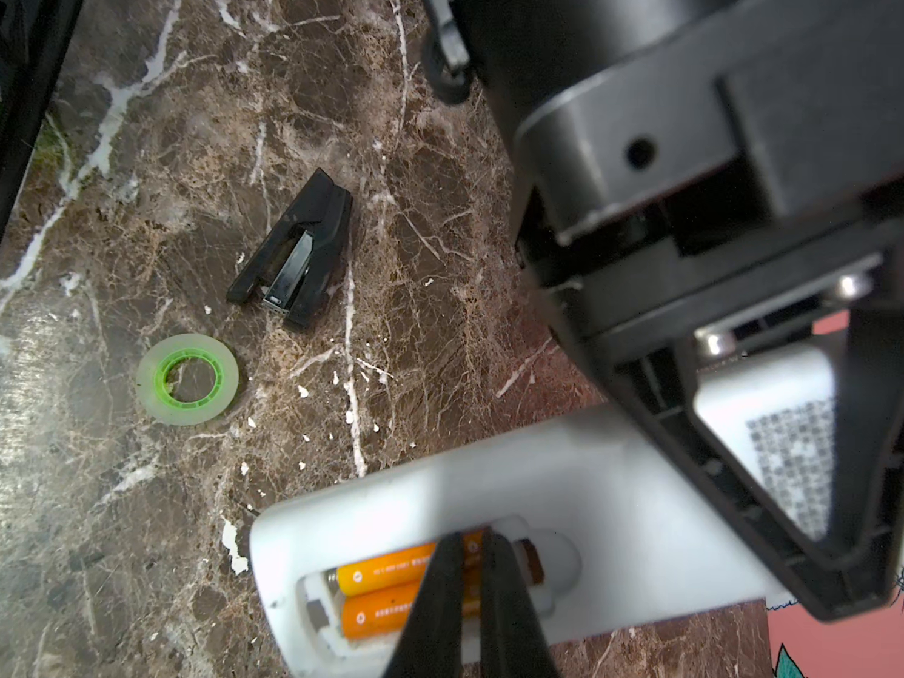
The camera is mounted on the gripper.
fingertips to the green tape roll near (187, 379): 228 mm.
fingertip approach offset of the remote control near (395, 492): 11 mm.
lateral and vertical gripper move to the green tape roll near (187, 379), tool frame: Left 168 mm, down 49 mm.
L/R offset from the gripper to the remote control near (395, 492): Left 17 mm.
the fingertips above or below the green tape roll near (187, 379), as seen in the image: Below.
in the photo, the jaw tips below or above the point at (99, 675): Above.
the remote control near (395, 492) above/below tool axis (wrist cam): Up 8 mm.
